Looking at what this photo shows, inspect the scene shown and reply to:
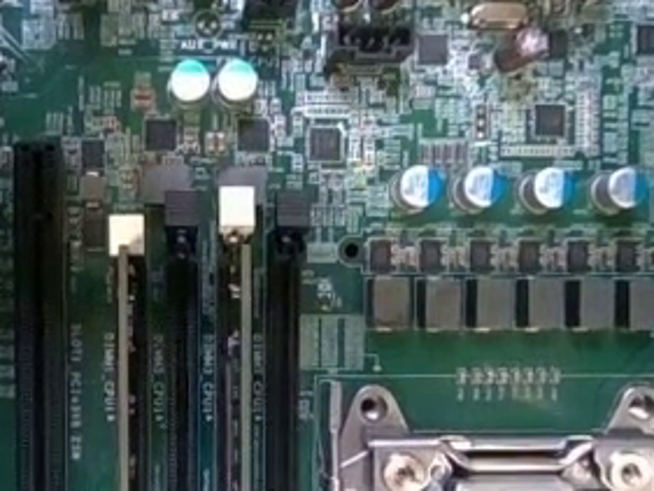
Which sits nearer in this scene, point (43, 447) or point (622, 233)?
point (43, 447)

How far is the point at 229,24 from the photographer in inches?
7.50

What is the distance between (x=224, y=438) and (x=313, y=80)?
0.245 feet

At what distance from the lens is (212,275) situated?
0.598 ft

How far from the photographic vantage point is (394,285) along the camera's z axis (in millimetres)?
188

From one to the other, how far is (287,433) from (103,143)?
0.070 meters

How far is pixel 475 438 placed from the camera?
0.191 metres

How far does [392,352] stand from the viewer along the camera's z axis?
0.191m

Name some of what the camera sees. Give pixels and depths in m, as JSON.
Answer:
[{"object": "ram", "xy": [240, 457], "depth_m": 0.180}]

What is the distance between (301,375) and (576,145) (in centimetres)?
7.3

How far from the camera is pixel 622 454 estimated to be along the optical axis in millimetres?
195

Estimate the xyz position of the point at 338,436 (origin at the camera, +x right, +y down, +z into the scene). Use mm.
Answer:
(2, 39, 187)

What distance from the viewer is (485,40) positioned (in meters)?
0.199

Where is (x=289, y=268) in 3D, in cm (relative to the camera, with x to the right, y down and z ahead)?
(-0.8, 0.5, 18.4)

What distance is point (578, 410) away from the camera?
197 millimetres

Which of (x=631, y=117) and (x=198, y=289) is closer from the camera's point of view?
(x=198, y=289)

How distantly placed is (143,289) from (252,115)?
43 millimetres
